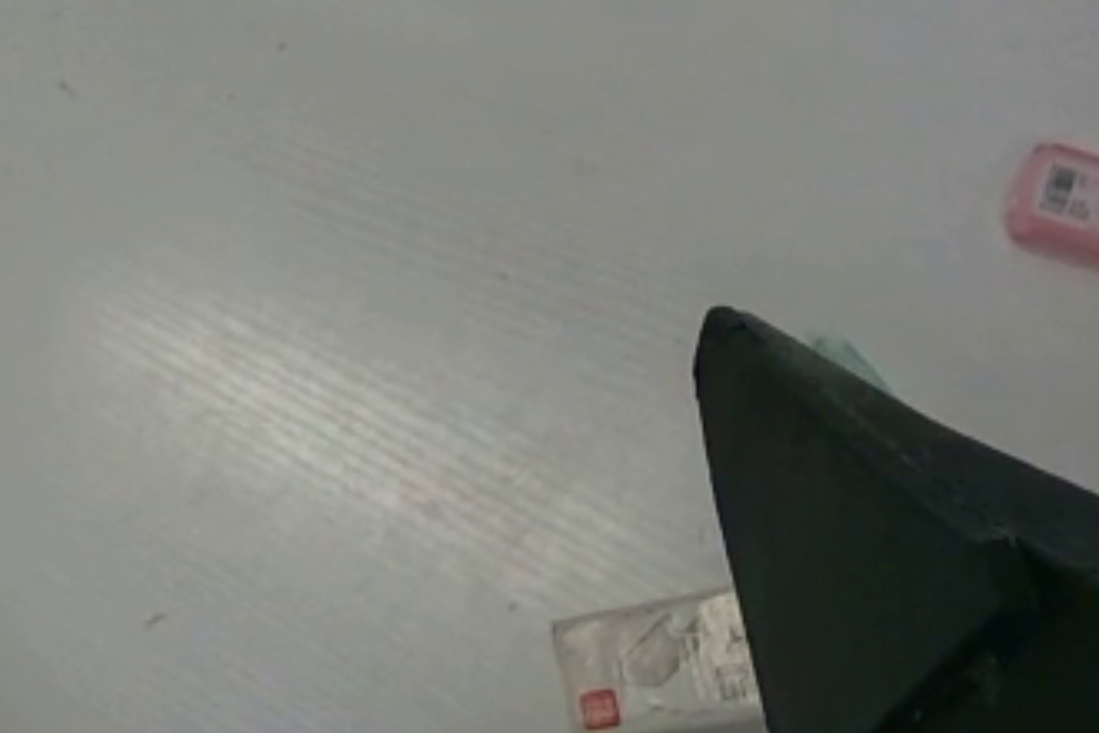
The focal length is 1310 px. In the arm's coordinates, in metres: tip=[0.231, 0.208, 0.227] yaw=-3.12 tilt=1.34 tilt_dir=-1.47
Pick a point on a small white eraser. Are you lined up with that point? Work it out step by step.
Small white eraser: at (661, 668)
Where the gripper would land if lowered straight down: (597, 599)
Error right in the image ≈ 0.016 m
Error up in the image ≈ -0.017 m
Image right, in the arm's axes = (cos(yaw), sin(yaw)) = (cos(-3.12), sin(-3.12)) = (-1.000, -0.022)
Image up, in the arm's axes = (-sin(yaw), cos(yaw)) = (0.022, -1.000)
Move = error right * image right + error up * image up = 0.016 * (-1.000, -0.022) + (-0.017) * (0.022, -1.000) = (-0.016, 0.017) m
Target = tip + move = (0.231, 0.208) + (-0.016, 0.017) = (0.215, 0.225) m
Length of the move = sqrt((-0.016)^2 + 0.017^2) = 0.023 m
Lined up (within 0.02 m)? 0.023 >= 0.02, so no
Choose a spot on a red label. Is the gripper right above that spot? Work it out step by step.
Red label: at (601, 708)
Where the gripper would land if lowered straight down: (597, 599)
Error right in the image ≈ 0.001 m
Error up in the image ≈ -0.026 m
Image right, in the arm's axes = (cos(yaw), sin(yaw)) = (cos(-3.12), sin(-3.12)) = (-1.000, -0.022)
Image up, in the arm's axes = (-sin(yaw), cos(yaw)) = (0.022, -1.000)
Move = error right * image right + error up * image up = 0.001 * (-1.000, -0.022) + (-0.026) * (0.022, -1.000) = (-0.002, 0.026) m
Target = tip + move = (0.231, 0.208) + (-0.002, 0.026) = (0.229, 0.234) m
Length of the move = sqrt((-0.002)^2 + 0.026^2) = 0.026 m
Lined up (within 0.02 m)? 0.026 >= 0.02, so no
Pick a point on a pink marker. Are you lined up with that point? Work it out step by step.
Pink marker: at (1084, 208)
Where the gripper would land if lowered straight down: (597, 599)
Error right in the image ≈ 0.128 m
Error up in the image ≈ 0.086 m
Image right, in the arm's axes = (cos(yaw), sin(yaw)) = (cos(-3.12), sin(-3.12)) = (-1.000, -0.022)
Image up, in the arm's axes = (-sin(yaw), cos(yaw)) = (0.022, -1.000)
Move = error right * image right + error up * image up = 0.128 * (-1.000, -0.022) + 0.086 * (0.022, -1.000) = (-0.126, -0.089) m
Target = tip + move = (0.231, 0.208) + (-0.126, -0.089) = (0.105, 0.119) m
Length of the move = sqrt((-0.126)^2 + (-0.089)^2) = 0.154 m
Lined up (within 0.02 m)? 0.154 >= 0.02, so no
